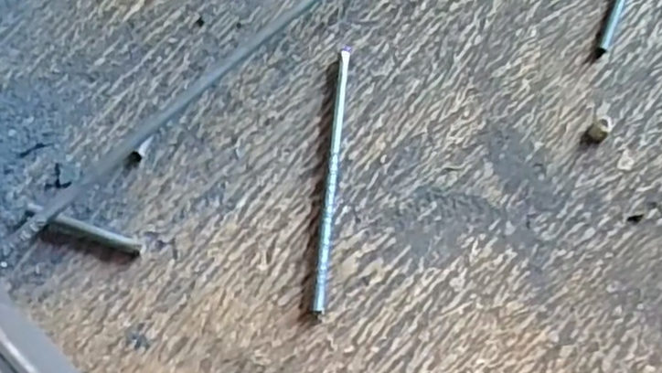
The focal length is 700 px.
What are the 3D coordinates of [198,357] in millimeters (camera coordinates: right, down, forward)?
(-112, 145, 589)

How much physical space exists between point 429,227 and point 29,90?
40.7 centimetres

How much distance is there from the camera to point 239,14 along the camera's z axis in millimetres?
701

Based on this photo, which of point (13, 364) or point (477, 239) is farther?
point (477, 239)

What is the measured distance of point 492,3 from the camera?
0.704 m

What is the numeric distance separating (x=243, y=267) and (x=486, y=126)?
10.31 inches

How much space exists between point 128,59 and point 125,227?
0.570 ft

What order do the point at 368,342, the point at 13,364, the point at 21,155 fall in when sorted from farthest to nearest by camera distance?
the point at 21,155 → the point at 368,342 → the point at 13,364

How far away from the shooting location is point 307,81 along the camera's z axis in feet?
2.214

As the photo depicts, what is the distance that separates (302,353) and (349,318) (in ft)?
0.164

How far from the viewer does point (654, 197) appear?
0.631m

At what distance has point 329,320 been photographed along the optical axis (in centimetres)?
59.7

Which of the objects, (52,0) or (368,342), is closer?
(368,342)

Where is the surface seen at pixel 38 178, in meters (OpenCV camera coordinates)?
(-0.271, -0.007, 0.646)

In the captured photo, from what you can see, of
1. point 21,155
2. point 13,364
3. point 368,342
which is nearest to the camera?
point 13,364

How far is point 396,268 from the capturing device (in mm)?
615

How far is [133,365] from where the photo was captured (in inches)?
23.11

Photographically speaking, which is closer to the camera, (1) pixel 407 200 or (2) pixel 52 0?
(1) pixel 407 200

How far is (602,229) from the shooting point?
0.623 metres

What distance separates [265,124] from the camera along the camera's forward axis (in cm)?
66.4

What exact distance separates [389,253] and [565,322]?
6.33 inches

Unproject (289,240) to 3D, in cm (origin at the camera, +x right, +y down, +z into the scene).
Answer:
(-3.7, 4.9, 62.4)

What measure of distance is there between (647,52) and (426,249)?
0.980 ft
